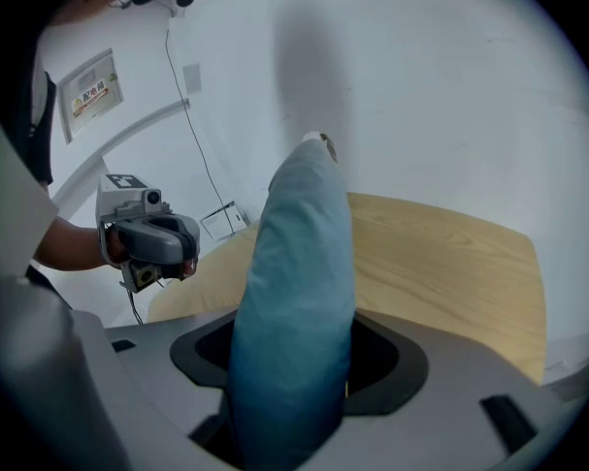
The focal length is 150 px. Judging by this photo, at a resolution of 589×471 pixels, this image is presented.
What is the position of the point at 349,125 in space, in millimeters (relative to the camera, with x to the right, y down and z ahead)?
(123, -250, 274)

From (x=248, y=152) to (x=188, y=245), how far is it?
0.646 metres

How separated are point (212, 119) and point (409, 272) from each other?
1096 mm

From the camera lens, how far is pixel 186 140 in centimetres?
72.0

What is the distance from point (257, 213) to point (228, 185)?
306 mm

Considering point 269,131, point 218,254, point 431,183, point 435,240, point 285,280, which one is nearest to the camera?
point 285,280

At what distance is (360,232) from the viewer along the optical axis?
25.5cm

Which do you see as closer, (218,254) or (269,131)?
(218,254)

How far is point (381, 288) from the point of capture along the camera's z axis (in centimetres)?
16.0

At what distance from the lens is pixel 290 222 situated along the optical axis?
7.8cm

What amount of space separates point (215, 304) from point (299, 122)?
0.487m

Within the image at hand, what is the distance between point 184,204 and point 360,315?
44.90 inches

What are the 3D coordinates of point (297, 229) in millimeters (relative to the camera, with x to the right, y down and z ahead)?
(1, -3, 75)

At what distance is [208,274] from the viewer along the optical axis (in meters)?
0.297

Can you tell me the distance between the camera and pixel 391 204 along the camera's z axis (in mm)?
286

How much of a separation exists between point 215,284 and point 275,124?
505 mm

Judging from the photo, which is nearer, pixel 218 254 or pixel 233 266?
pixel 233 266

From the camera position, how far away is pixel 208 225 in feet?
3.251

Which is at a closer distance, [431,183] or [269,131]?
[431,183]

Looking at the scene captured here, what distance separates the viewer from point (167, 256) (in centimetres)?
11.6

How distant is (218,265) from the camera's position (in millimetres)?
314

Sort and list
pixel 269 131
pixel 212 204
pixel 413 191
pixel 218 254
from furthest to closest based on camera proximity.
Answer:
pixel 212 204
pixel 269 131
pixel 218 254
pixel 413 191

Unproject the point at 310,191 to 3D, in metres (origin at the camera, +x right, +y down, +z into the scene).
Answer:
(0.010, -0.027, 0.088)
